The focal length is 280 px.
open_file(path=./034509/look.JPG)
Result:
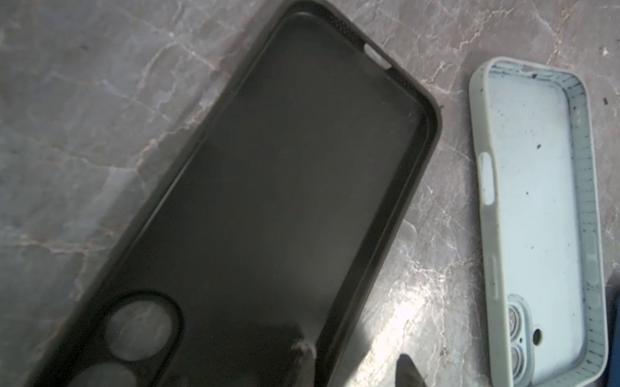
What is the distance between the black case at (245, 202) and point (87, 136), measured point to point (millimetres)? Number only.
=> 47
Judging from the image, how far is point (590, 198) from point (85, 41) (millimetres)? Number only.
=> 227
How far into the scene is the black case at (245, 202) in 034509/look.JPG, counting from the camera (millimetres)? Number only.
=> 99
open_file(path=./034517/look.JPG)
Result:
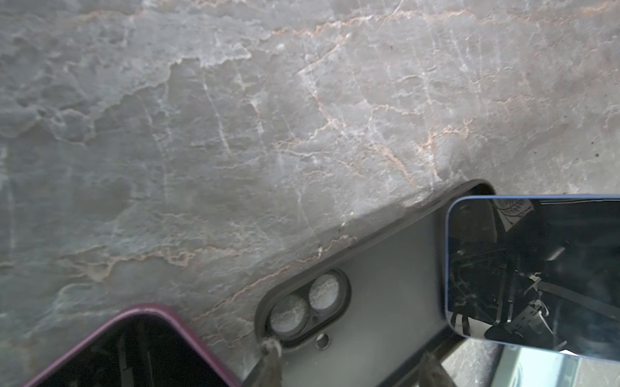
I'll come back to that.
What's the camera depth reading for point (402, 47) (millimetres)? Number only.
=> 149
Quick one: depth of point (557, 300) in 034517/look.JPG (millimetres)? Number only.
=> 110
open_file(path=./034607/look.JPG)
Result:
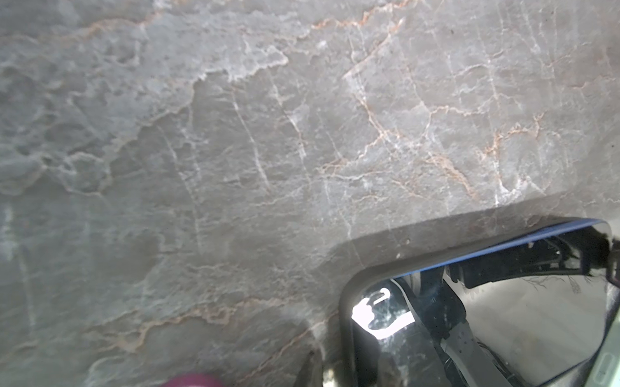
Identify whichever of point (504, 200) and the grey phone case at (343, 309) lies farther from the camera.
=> point (504, 200)
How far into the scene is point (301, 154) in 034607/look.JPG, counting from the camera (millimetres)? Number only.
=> 98
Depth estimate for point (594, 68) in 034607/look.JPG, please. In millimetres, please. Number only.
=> 140
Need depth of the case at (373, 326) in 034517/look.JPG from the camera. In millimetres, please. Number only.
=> 130
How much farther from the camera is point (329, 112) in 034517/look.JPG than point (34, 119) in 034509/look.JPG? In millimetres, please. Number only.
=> 42
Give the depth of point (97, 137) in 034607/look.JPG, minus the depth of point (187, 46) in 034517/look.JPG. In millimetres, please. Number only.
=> -31
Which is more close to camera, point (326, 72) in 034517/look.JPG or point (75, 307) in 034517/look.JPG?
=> point (75, 307) in 034517/look.JPG
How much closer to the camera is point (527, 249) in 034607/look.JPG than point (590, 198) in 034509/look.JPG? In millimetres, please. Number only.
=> 21
